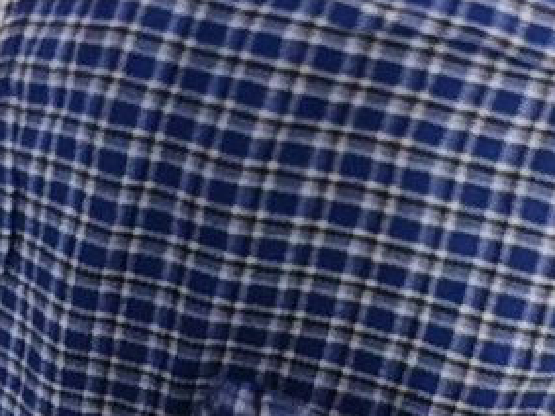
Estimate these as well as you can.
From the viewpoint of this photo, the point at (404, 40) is 0.09m away.
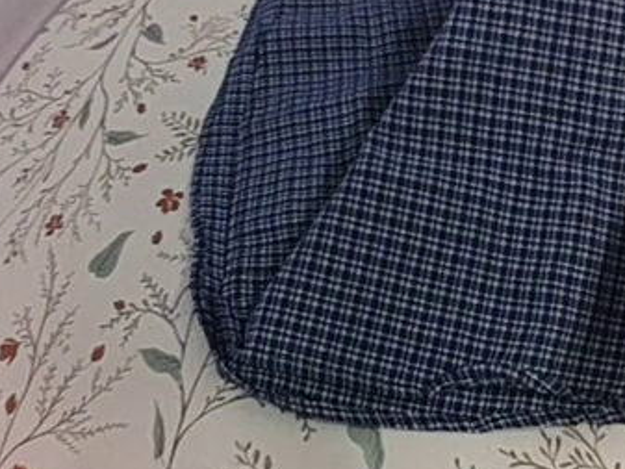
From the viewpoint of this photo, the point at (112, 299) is 0.33m away.
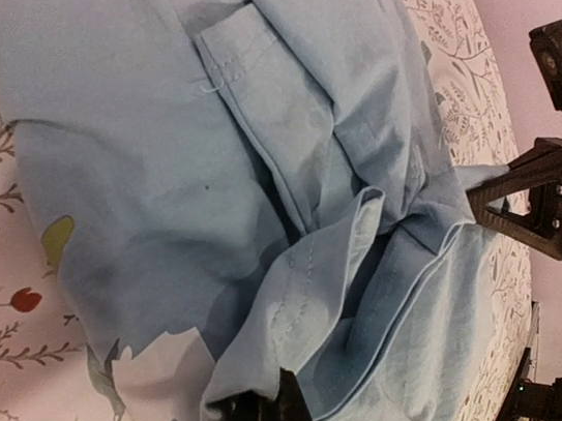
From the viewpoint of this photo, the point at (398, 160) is 0.16m away.
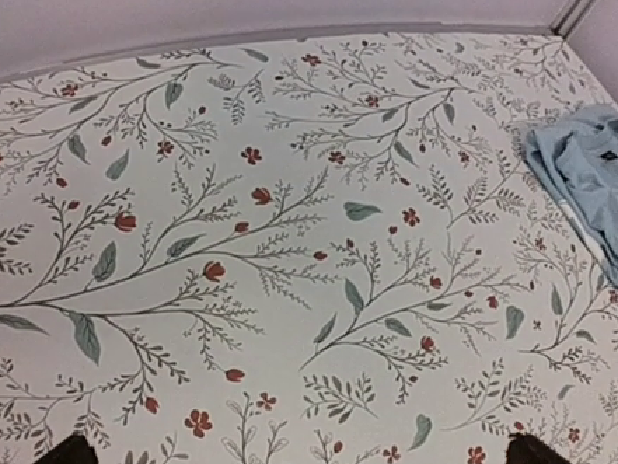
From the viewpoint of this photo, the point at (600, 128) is 0.52m away.
